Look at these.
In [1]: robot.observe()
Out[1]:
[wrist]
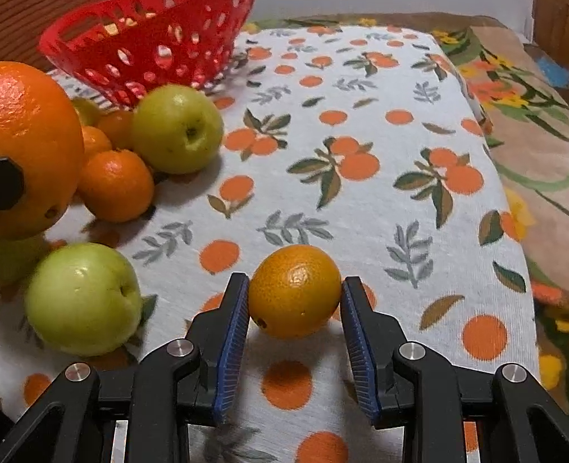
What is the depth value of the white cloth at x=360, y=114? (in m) 0.242 m.
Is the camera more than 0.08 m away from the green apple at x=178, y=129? Yep.
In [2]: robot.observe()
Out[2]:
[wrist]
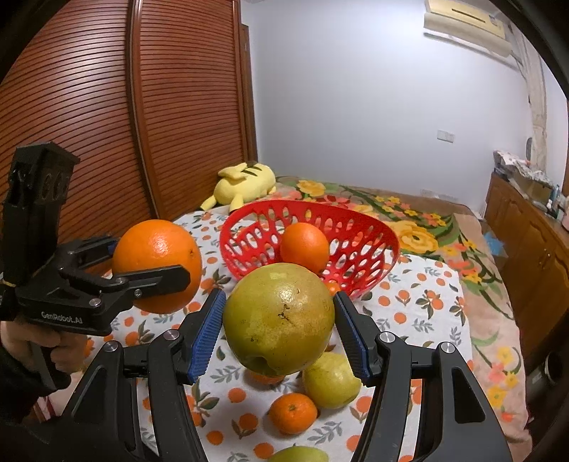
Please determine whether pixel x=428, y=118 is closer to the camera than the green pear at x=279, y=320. Nope.
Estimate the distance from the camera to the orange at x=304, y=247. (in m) 0.321 m.
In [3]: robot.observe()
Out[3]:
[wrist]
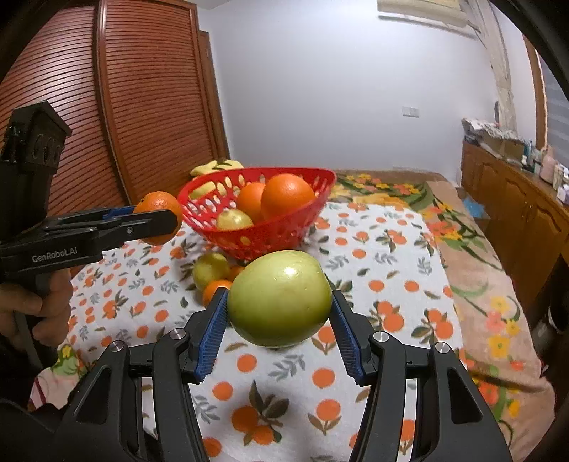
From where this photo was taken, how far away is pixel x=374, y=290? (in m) 0.248 m.
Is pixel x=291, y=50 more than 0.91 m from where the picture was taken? Yep.
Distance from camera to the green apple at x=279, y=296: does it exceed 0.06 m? Yep.
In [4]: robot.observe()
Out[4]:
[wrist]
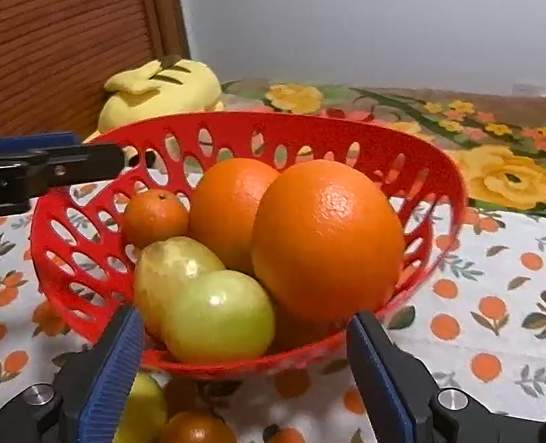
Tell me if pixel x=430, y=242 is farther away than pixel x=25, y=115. Nope.
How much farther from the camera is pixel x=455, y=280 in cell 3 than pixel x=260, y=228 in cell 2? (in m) 0.143 m.
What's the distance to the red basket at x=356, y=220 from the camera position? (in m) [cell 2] 0.360 m.
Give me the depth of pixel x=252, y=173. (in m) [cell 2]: 1.204 m.
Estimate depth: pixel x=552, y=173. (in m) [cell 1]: 0.523 m.
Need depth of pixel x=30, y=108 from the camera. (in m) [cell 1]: 0.101 m.
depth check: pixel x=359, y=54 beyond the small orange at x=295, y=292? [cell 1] Yep.
